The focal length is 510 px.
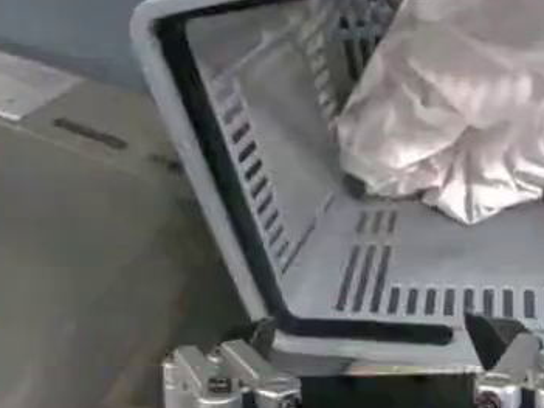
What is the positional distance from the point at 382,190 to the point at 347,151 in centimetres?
5.5

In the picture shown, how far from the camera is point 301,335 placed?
451 millimetres

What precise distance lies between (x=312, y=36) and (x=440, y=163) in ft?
0.60

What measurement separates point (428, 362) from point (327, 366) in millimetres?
91

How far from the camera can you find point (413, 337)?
433 mm

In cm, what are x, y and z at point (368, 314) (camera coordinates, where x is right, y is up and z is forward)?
(8.7, -9.9, 45.2)

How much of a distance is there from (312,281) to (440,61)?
0.784ft

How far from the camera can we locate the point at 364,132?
508 millimetres

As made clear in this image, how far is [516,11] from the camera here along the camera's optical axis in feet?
1.39

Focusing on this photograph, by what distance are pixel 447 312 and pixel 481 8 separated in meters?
0.27

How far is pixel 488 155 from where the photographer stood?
1.542 ft

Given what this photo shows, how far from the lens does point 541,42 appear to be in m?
0.42

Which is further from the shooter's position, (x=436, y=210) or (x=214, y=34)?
(x=436, y=210)

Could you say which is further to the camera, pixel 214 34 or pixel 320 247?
pixel 320 247

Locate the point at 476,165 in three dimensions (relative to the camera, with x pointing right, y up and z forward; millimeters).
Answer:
(200, 38, 477)

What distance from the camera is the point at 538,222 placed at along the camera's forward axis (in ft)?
1.56

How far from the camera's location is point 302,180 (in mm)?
514

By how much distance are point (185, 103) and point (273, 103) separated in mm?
124

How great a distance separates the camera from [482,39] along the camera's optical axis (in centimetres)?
44.6

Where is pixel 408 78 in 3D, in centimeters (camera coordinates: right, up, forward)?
(13.2, 12.1, 48.2)
